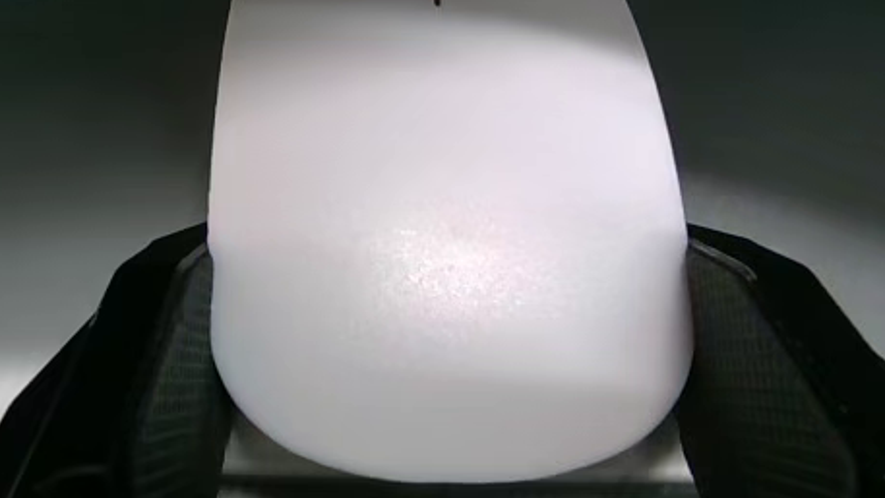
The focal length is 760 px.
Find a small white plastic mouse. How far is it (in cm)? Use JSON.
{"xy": [450, 237], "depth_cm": 8.1}
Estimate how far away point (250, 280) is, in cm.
7.9
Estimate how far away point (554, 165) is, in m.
0.086
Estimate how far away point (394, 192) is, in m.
0.083
